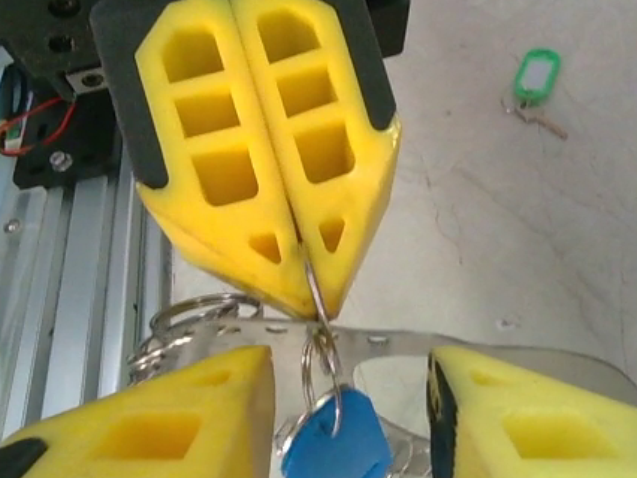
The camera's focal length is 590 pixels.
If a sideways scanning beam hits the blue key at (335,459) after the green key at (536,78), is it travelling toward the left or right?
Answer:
left
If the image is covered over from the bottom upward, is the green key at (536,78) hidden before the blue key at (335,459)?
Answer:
no
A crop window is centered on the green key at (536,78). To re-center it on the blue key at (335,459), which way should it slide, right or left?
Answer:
left
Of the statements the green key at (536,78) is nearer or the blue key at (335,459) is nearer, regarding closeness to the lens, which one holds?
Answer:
the blue key is nearer
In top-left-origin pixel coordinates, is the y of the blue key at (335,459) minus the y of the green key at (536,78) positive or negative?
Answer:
positive
